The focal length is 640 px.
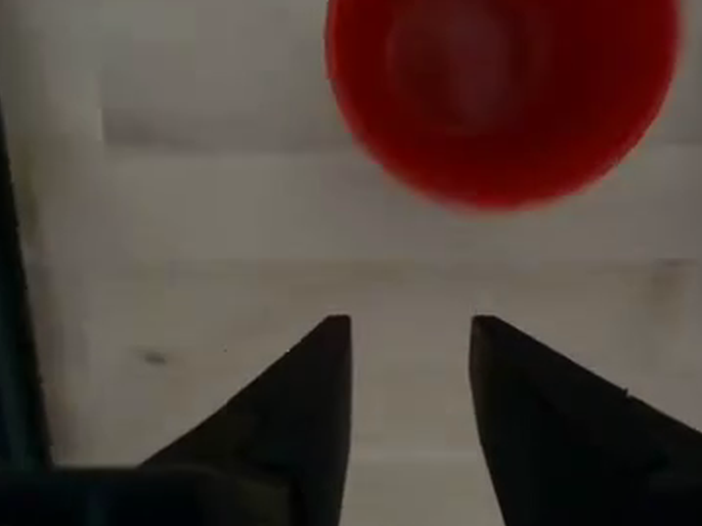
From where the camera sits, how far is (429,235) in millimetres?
260

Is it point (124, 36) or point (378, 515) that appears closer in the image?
point (124, 36)

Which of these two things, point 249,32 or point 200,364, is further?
point 200,364

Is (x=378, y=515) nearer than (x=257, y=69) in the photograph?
No

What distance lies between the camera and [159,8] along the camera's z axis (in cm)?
24.6

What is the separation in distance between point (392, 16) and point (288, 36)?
4.1 centimetres

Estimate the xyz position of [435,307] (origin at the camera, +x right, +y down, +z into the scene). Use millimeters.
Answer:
(35, 19, 268)

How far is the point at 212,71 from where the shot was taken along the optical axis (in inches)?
9.85

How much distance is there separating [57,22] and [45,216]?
0.263ft

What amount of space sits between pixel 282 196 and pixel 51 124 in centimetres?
10.1

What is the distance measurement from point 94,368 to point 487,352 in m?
0.235

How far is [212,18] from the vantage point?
24.5cm

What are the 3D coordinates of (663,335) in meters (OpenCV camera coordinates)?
(0.131, 0.030, 0.264)

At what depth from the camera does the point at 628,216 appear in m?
0.253

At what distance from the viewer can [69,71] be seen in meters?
0.255

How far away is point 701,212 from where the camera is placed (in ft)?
0.820

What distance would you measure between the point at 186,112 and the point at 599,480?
0.749 feet

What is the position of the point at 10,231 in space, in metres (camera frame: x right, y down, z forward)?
(-0.145, -0.013, 0.269)

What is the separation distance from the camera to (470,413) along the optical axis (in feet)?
0.913

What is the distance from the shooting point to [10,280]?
0.270 meters

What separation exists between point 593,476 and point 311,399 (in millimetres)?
31
